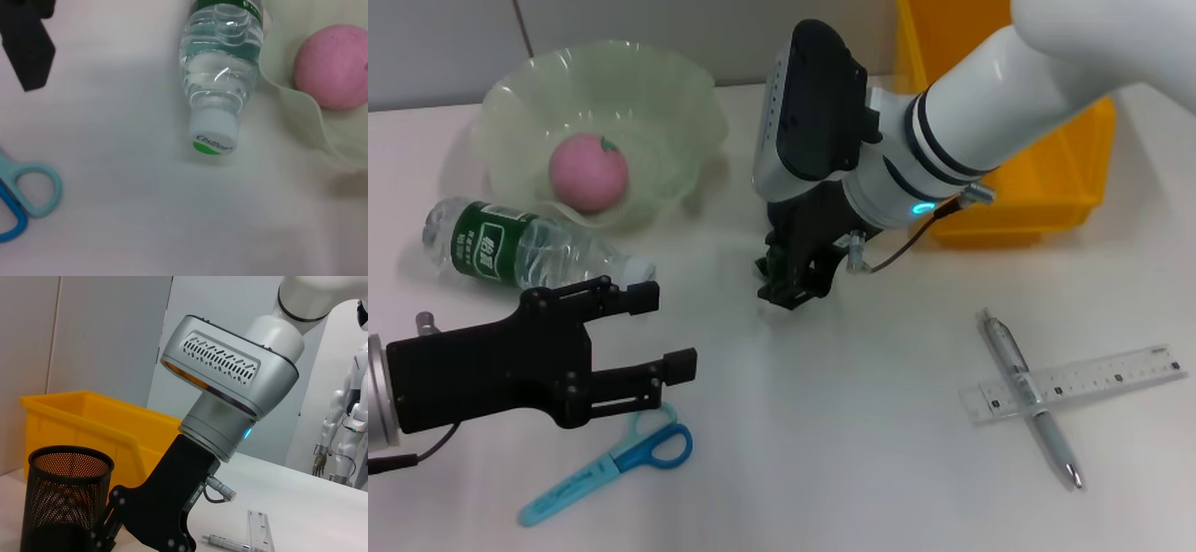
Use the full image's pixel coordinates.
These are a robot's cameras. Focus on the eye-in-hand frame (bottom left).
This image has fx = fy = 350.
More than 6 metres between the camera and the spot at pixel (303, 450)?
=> No
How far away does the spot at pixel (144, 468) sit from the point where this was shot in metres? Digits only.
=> 0.42
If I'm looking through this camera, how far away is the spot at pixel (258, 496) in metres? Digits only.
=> 0.63
